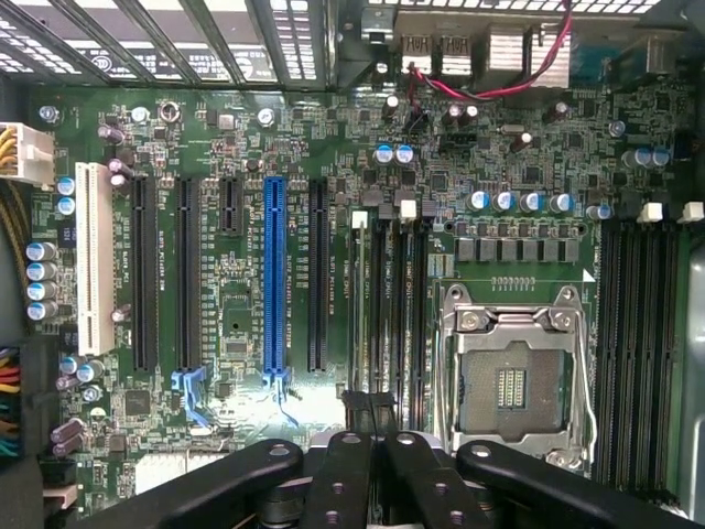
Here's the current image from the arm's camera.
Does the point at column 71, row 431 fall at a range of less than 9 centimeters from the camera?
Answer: No
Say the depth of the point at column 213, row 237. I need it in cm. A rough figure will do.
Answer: 21 centimeters
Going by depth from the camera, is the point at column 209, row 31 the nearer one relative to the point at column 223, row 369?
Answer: Yes
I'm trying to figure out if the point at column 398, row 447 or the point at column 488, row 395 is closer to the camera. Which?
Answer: The point at column 398, row 447
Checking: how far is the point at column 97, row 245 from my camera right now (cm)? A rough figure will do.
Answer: 19 centimeters
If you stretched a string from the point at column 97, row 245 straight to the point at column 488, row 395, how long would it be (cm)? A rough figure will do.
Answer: 20 centimeters
